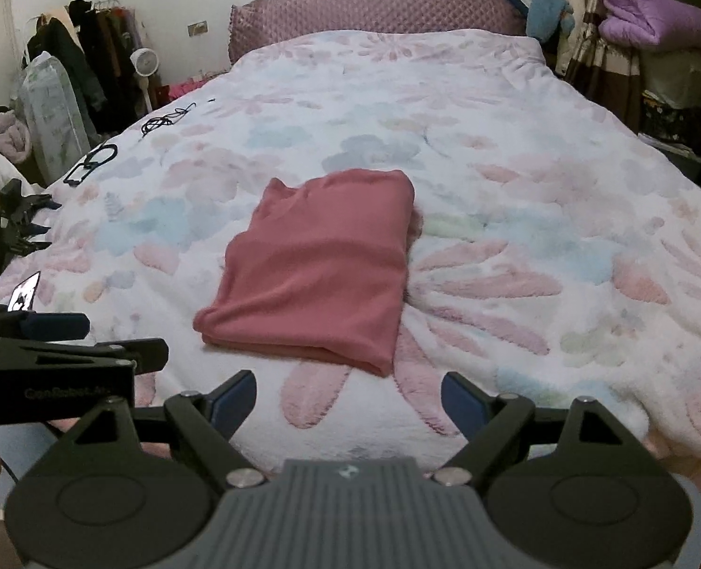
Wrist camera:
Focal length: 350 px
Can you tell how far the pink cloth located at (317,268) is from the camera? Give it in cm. The pink cloth located at (317,268) sits about 34.4 centimeters away.
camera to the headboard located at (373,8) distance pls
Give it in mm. Roughly 1642 millimeters from the viewpoint.
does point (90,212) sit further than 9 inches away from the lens yes
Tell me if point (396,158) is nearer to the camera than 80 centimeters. yes
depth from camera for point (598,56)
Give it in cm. 117.9 centimeters, roughly.
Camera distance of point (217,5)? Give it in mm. It's 1919 millimeters away.
